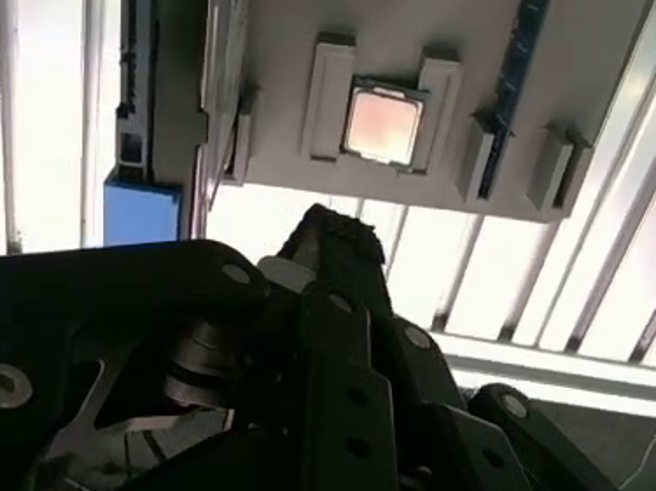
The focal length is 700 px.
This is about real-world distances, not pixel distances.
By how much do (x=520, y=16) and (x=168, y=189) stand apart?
0.636ft

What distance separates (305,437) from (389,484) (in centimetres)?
1.1

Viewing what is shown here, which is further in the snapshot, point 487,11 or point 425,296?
point 425,296

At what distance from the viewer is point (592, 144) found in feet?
1.128

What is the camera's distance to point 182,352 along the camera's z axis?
10.6cm

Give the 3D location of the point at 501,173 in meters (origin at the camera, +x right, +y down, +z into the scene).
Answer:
(0.084, -0.034, 0.346)

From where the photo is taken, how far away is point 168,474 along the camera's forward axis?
0.244 ft

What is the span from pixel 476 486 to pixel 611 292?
0.335 m

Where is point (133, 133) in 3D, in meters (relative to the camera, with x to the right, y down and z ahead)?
(-0.051, -0.029, 0.181)

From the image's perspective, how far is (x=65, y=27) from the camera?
1.046 feet

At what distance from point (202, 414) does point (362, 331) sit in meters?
0.030

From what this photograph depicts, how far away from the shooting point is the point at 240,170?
1.000 feet

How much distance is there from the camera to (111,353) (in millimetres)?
94

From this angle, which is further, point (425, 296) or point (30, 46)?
point (425, 296)

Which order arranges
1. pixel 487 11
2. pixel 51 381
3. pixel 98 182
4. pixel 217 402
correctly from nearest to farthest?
1. pixel 51 381
2. pixel 217 402
3. pixel 487 11
4. pixel 98 182

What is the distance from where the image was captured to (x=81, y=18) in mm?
317

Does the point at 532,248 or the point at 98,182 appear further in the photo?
the point at 532,248

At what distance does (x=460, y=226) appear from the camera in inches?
14.62

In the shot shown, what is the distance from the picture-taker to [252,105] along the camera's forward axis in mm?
309

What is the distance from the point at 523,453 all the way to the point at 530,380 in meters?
0.322

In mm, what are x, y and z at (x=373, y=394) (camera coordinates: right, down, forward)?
(6, 21, 96)

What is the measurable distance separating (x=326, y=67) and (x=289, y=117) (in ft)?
0.101

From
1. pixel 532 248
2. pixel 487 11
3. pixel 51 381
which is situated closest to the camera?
pixel 51 381
